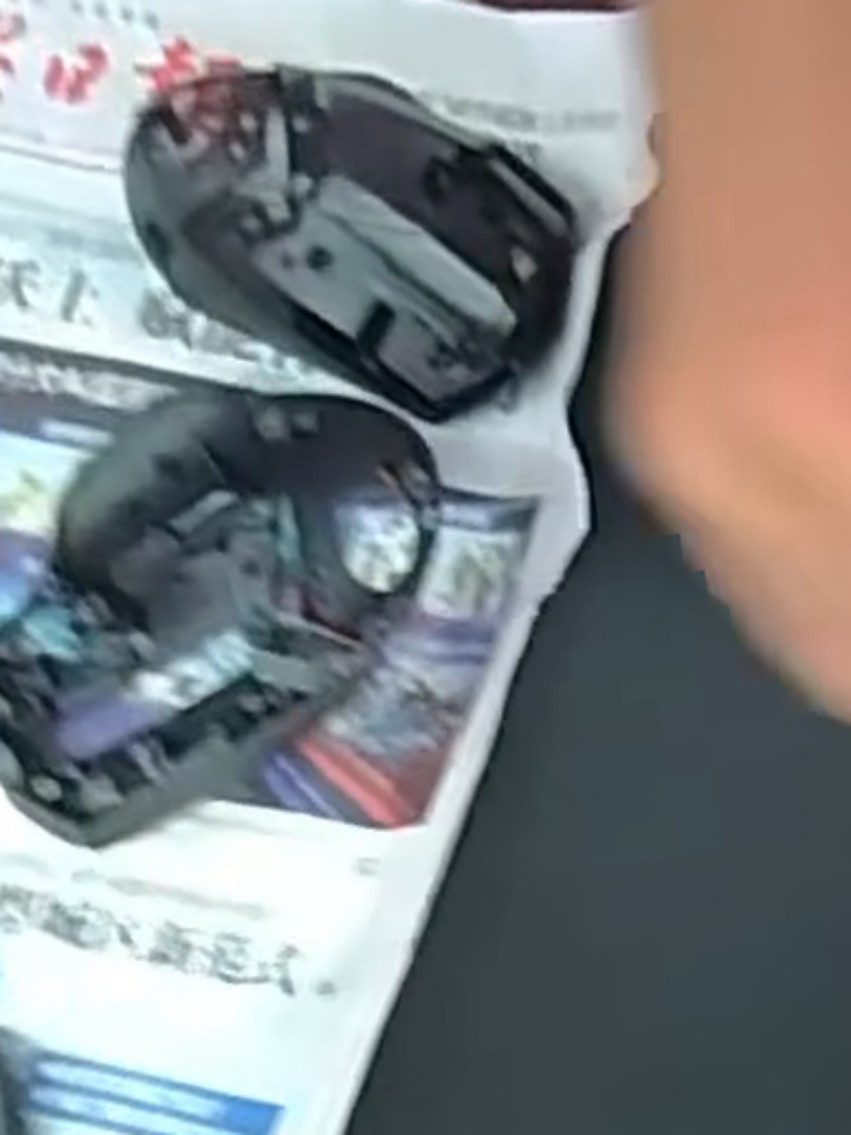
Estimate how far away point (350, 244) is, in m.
0.351
